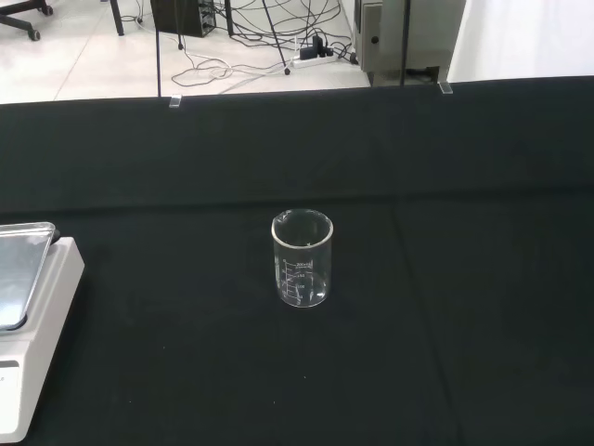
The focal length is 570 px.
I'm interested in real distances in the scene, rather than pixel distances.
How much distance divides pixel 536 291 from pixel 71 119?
0.779 m

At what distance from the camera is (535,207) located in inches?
31.64

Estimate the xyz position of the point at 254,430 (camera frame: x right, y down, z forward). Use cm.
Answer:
(-4.3, 19.8, 54.7)

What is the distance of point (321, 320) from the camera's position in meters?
0.647

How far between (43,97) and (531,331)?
230.6 cm

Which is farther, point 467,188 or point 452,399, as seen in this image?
point 467,188

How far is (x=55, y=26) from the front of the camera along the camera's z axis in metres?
2.962

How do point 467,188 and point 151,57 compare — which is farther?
point 151,57

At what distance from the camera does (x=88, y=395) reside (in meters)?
0.575

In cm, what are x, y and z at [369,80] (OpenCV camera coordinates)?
(29.5, -60.4, 239.1)

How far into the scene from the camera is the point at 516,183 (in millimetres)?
845

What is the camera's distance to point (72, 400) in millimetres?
570

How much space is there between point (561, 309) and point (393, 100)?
0.510 meters

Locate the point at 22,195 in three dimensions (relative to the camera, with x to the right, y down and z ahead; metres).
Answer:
(-0.396, -0.040, 0.818)

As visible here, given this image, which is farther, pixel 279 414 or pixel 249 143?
pixel 249 143

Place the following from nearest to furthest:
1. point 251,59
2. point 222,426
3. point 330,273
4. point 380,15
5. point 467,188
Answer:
1. point 222,426
2. point 330,273
3. point 467,188
4. point 380,15
5. point 251,59

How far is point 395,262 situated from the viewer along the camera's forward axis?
718 millimetres

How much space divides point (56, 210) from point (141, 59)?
6.789 ft

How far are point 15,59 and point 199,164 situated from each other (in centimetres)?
223.6

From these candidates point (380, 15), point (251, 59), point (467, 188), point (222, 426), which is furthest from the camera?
point (251, 59)

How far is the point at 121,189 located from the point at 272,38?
7.245ft

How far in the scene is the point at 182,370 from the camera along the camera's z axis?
0.598 metres

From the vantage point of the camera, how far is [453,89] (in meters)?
1.066
